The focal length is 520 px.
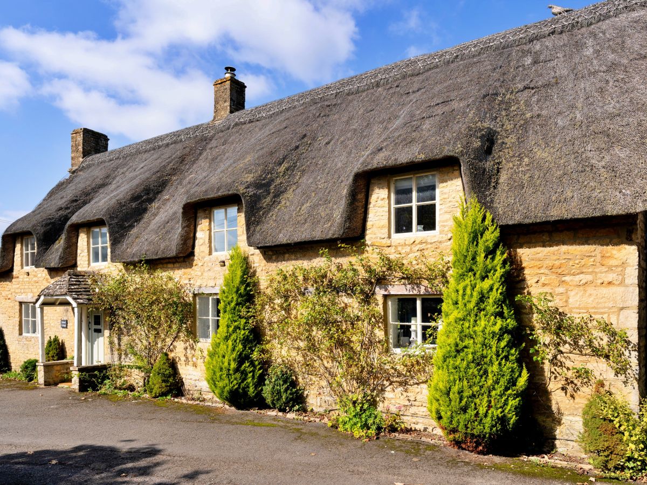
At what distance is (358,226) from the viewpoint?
915cm

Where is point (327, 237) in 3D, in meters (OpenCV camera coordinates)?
(0.07, -0.08, 9.18)

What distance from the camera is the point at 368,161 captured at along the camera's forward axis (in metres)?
8.86

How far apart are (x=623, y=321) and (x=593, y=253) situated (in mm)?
996

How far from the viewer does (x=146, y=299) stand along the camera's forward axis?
1261 centimetres

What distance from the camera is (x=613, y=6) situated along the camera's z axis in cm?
955

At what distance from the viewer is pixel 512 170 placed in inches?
307

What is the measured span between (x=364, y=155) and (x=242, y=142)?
5375mm

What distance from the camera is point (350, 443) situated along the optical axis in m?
8.22

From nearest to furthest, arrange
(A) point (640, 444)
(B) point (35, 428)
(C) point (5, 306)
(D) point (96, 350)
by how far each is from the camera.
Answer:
1. (A) point (640, 444)
2. (B) point (35, 428)
3. (D) point (96, 350)
4. (C) point (5, 306)

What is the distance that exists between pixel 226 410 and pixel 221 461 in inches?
130

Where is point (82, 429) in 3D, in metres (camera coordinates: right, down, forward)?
(-4.41, 3.43, 9.52)

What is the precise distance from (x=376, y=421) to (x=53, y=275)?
11.7 meters

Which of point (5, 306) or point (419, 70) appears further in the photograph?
point (5, 306)

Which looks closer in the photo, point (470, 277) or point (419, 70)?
point (470, 277)

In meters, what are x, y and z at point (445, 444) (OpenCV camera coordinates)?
(1.89, 3.12, 7.93)

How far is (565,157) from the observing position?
24.5 feet

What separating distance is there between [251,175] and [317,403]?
4.86m

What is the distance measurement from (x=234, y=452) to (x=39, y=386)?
30.0 ft

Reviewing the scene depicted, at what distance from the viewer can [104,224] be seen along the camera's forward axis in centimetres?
1444

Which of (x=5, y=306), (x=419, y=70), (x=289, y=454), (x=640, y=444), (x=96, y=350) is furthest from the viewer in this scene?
(x=5, y=306)

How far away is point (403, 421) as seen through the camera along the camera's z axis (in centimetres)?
868
